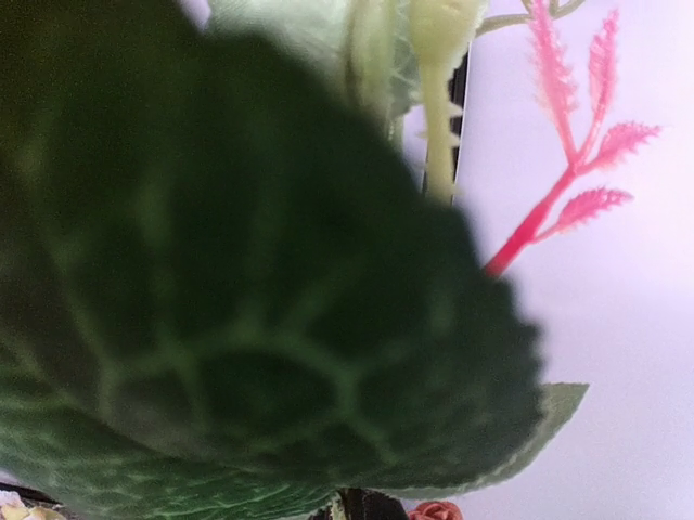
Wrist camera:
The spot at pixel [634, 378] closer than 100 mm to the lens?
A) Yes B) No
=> B
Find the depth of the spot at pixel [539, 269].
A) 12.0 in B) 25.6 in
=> A
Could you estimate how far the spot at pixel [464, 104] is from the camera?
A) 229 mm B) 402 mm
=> B
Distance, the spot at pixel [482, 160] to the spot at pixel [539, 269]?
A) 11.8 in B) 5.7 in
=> B
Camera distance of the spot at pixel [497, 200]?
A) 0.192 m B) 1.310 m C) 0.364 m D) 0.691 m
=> C
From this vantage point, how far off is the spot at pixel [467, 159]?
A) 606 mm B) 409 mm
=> B
